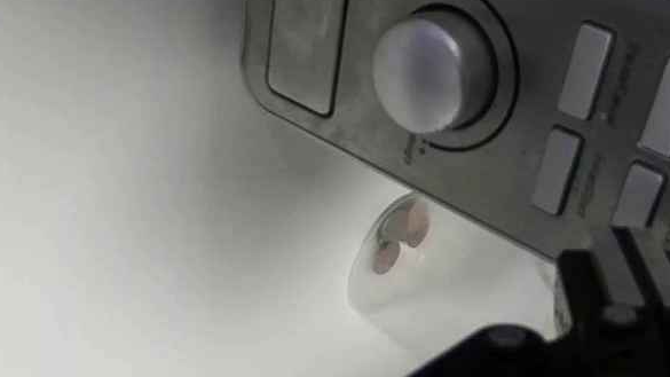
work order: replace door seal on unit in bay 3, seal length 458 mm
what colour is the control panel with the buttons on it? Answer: the control panel is grey.
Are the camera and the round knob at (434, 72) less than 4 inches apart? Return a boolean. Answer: false
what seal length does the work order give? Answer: 458 mm
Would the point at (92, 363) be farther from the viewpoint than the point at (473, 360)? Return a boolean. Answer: true
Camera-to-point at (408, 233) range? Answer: roughly 16.3 inches
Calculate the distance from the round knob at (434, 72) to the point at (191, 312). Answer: roughly 6.2 inches
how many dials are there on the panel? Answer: there is one dial on the panel.
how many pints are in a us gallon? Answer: 8 pints
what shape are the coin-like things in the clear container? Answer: they look round and flat, like discs.
